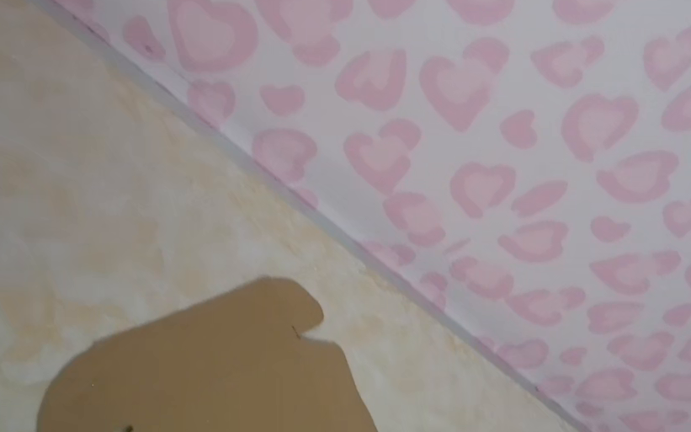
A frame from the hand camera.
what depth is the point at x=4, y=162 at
Around 33.9 centimeters.
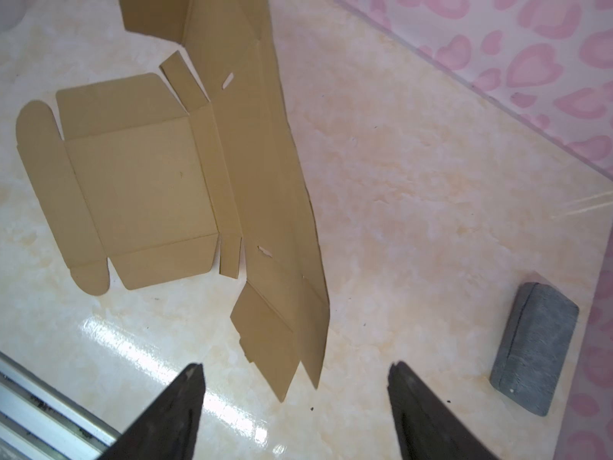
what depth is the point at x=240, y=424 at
Around 32.0 centimeters.
